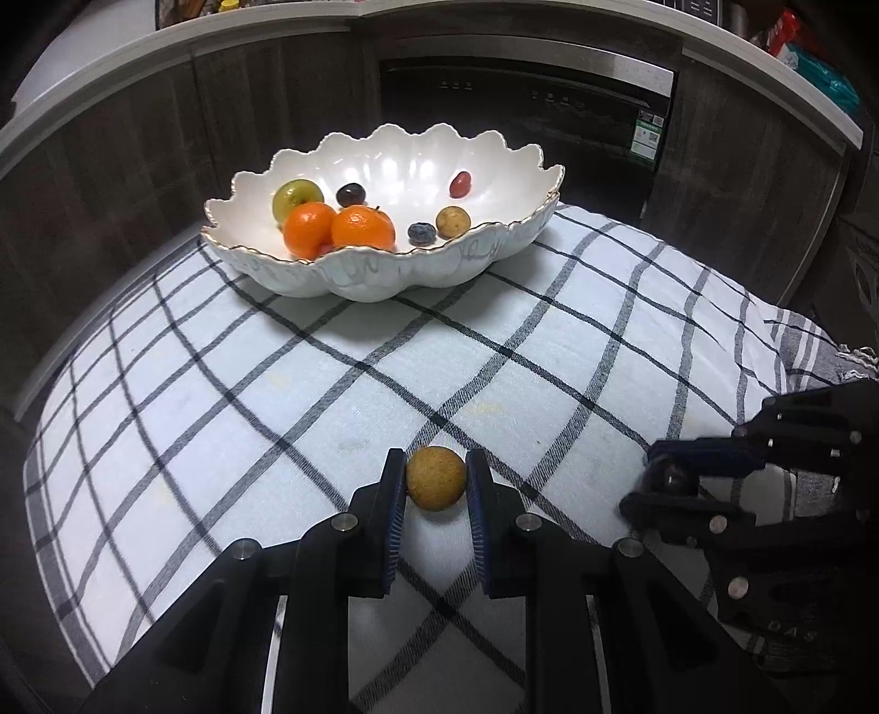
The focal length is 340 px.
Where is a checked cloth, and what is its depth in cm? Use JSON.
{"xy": [274, 395], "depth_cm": 17.1}
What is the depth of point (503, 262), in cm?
24.3
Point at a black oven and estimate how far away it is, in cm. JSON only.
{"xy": [527, 110], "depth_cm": 44.6}
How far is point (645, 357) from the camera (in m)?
0.184
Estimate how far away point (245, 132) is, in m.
0.422
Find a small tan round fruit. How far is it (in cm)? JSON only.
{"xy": [436, 485], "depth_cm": 10.7}
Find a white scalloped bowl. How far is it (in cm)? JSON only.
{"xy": [357, 274], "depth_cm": 15.3}
